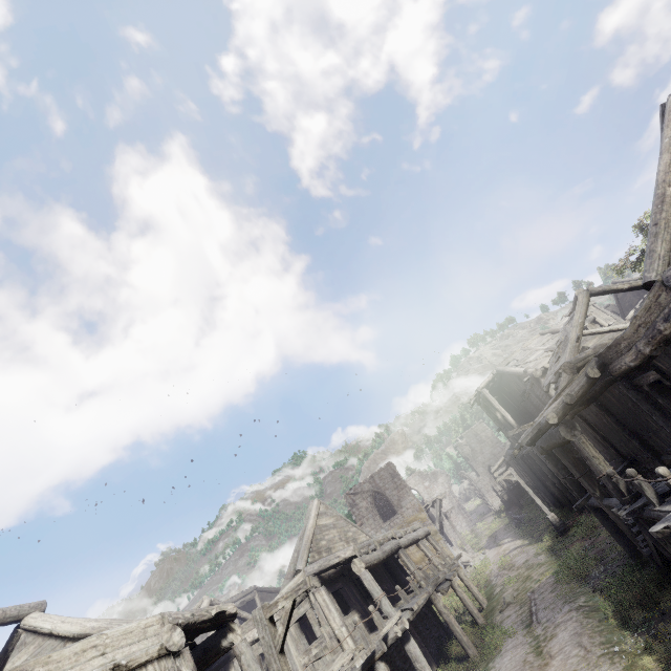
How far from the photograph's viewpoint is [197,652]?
30.5 ft

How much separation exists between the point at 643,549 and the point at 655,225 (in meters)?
9.14

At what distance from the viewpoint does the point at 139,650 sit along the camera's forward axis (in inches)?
279

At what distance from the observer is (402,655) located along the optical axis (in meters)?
13.9

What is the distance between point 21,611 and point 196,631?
538 centimetres

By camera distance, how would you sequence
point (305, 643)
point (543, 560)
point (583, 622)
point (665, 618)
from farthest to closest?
point (543, 560), point (305, 643), point (583, 622), point (665, 618)

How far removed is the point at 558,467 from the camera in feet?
42.8

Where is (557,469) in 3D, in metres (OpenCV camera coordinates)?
(8.64, 5.21, 13.08)

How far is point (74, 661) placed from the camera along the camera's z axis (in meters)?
6.25

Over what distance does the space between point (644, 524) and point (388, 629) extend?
791cm

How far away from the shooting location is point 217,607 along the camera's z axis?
8.95 metres

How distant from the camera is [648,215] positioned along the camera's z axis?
17.8m

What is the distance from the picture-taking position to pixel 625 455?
1244cm

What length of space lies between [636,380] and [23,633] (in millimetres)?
18311

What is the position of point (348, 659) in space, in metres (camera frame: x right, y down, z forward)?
(0.44, 10.93, 11.30)

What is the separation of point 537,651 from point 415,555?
21.7 m

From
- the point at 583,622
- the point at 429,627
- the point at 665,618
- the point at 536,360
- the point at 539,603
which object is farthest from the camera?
the point at 536,360

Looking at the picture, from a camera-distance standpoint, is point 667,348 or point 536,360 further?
point 536,360

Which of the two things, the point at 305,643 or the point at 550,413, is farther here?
the point at 305,643

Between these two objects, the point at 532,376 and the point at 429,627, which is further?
the point at 532,376

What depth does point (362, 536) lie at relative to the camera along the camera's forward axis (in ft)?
65.5

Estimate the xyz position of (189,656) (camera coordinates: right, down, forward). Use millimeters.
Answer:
(-3355, 7371, 7695)

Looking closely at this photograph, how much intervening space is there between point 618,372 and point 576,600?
28.3 feet
